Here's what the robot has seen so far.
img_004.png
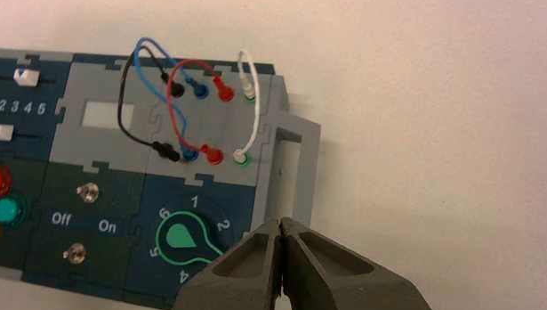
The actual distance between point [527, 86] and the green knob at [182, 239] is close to 0.365 m.
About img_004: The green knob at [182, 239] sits 0.290 m from the camera.
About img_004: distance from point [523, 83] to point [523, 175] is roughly 0.095 m
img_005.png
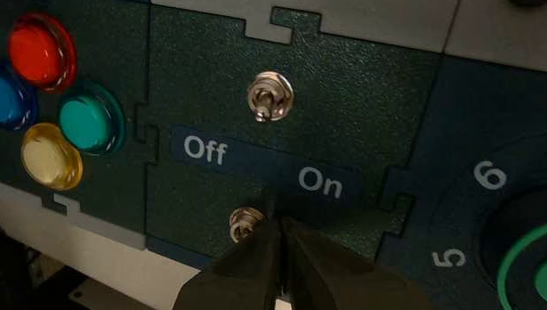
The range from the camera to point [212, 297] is 0.078 m.
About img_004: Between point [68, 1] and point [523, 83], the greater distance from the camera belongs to point [68, 1].
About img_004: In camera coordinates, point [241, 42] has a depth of 0.441 m.
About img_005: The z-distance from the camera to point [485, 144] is 0.118 m.
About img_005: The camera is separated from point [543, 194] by 0.113 m.
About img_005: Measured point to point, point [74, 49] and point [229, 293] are 0.125 m apart.
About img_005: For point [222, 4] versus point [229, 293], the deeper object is point [222, 4].
